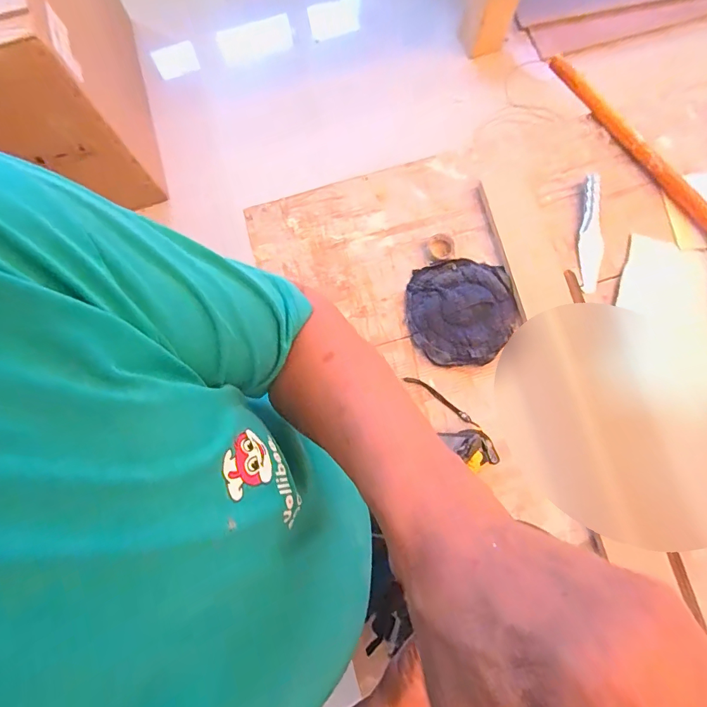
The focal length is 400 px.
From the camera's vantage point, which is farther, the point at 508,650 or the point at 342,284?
the point at 342,284

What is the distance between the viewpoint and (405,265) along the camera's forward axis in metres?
0.647

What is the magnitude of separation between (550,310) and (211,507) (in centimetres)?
59.8

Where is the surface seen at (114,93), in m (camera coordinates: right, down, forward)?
(-1.004, -1.092, 1.664)

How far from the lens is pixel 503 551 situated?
15.1cm

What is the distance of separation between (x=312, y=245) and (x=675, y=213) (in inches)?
23.82

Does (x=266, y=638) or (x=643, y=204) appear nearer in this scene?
(x=266, y=638)

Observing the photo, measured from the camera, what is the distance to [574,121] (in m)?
0.718

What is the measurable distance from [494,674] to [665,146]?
0.883 meters

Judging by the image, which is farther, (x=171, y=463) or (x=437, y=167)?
(x=437, y=167)

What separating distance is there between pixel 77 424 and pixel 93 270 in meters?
0.060

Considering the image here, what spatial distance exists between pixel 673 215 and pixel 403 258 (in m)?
0.455

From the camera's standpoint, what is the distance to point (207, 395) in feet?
0.656

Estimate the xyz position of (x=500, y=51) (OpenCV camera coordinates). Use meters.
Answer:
(0.634, -1.305, 1.714)

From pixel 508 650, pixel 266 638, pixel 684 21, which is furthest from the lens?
pixel 684 21

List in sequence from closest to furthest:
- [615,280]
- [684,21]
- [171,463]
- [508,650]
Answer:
1. [508,650]
2. [171,463]
3. [615,280]
4. [684,21]

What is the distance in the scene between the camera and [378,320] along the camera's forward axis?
63.6cm

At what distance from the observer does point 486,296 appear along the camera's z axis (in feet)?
2.036

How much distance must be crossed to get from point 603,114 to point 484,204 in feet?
0.930

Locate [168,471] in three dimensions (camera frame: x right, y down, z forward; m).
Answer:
(-0.079, 0.050, 0.169)

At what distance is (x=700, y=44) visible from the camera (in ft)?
5.507

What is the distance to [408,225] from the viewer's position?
0.669 m

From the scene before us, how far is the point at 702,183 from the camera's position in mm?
663
